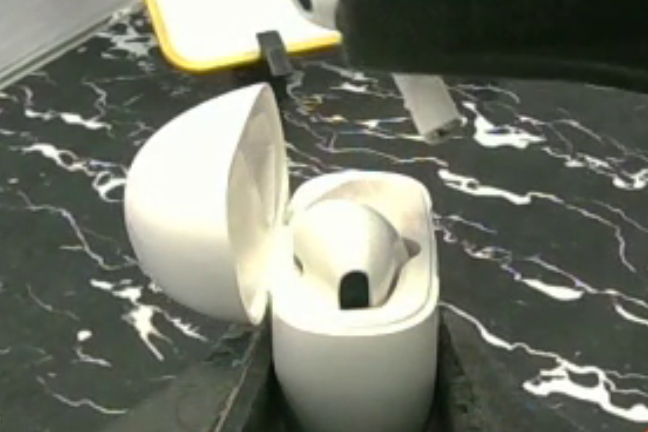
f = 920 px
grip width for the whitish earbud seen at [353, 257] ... 1.5 cm
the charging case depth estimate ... 10.3 cm
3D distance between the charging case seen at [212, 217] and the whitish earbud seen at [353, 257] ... 1.7 cm
